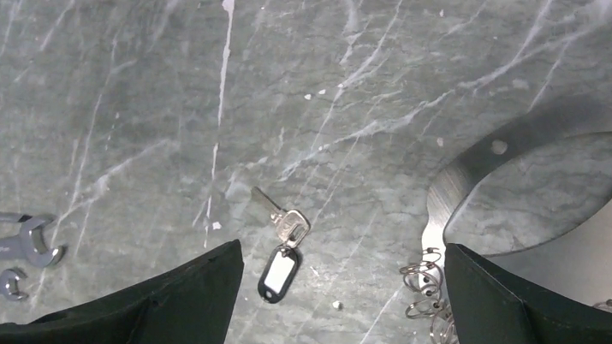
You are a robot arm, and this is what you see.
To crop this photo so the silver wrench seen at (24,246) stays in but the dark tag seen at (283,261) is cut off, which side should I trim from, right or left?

Right

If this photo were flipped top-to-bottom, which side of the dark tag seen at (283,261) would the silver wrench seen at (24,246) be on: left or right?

Left

